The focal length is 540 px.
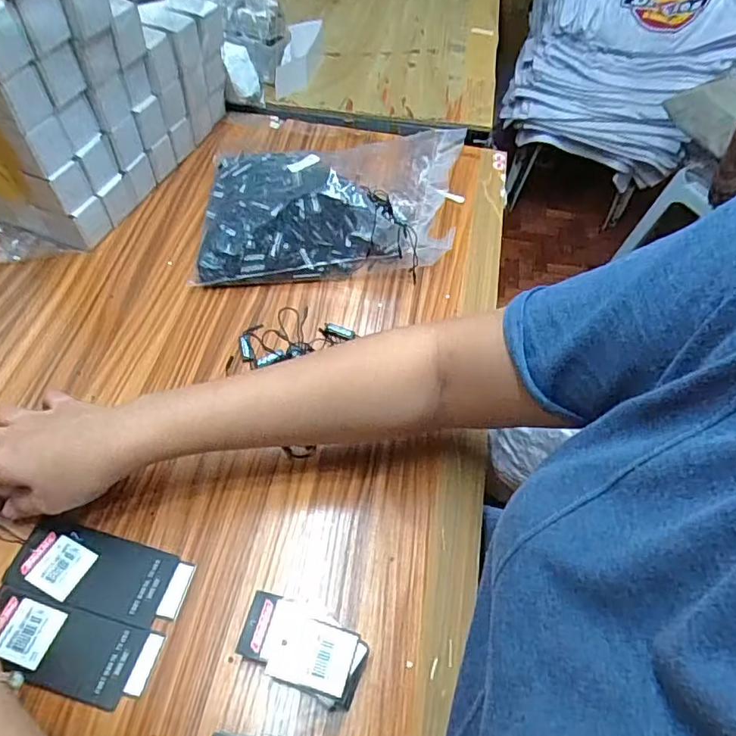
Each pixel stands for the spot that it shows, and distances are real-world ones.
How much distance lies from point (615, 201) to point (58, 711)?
202.8cm

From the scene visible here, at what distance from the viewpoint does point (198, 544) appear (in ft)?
1.296

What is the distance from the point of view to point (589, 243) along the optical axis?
6.357ft

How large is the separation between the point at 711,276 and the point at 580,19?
160.1 centimetres

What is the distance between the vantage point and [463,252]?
1.888 ft

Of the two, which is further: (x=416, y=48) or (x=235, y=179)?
(x=416, y=48)

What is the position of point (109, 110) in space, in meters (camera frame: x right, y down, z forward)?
(-0.247, -0.246, 0.514)

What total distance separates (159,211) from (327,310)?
0.737ft

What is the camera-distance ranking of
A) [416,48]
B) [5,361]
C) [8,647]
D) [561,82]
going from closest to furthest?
[8,647], [5,361], [416,48], [561,82]

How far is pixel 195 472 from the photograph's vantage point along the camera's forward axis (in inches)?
16.60

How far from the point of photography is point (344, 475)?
1.414 ft

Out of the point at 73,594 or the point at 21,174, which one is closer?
the point at 73,594

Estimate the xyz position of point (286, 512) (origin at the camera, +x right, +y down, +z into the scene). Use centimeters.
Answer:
(-6.2, 10.9, 41.2)

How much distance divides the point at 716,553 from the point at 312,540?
28.1 centimetres

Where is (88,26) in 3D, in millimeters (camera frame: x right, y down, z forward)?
(-233, -286, 449)

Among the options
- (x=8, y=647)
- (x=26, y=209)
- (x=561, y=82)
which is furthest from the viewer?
(x=561, y=82)

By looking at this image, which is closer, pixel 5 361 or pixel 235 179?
pixel 5 361

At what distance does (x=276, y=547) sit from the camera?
0.397 m

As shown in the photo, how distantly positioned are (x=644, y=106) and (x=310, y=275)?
4.705ft

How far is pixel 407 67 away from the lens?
768 millimetres

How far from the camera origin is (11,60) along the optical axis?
0.408 metres

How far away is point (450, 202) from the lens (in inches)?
24.38

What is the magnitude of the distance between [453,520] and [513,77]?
1.586 meters
